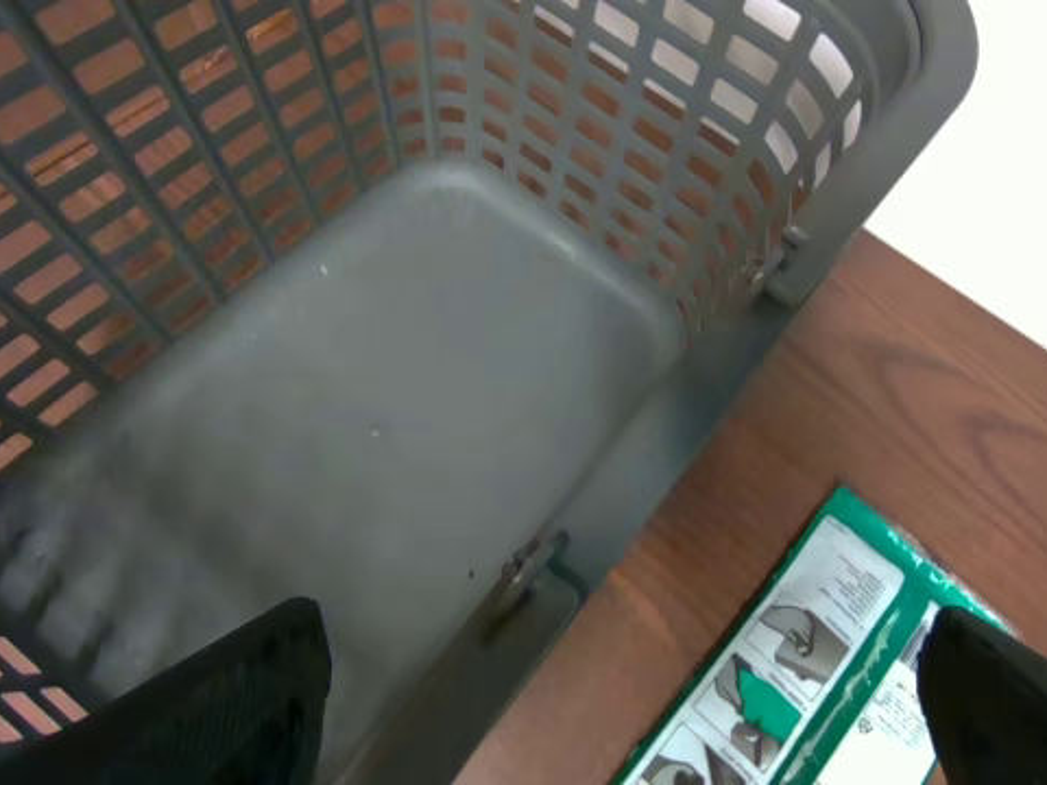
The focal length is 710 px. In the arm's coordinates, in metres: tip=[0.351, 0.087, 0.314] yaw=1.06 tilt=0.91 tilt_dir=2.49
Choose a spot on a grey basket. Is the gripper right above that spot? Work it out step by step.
Grey basket: at (437, 411)
Spot straight below the gripper: (516, 707)
Offset right in the image ≈ -0.061 m
Offset up in the image ≈ 0.168 m
Image right, in the arm's axes = (cos(yaw), sin(yaw)) = (cos(1.06), sin(1.06)) = (0.489, 0.872)
Image up, in the arm's axes = (-sin(yaw), cos(yaw)) = (-0.872, 0.489)
Move = offset right * image right + offset up * image up = -0.061 * (0.489, 0.872) + 0.168 * (-0.872, 0.489) = (-0.176, 0.029) m
Target = tip + move = (0.351, 0.087) + (-0.176, 0.029) = (0.175, 0.116) m
Distance to move = sqrt((-0.176)^2 + 0.029^2) = 0.178 m
Lined up (within 0.02 m)? 0.178 >= 0.02, so no
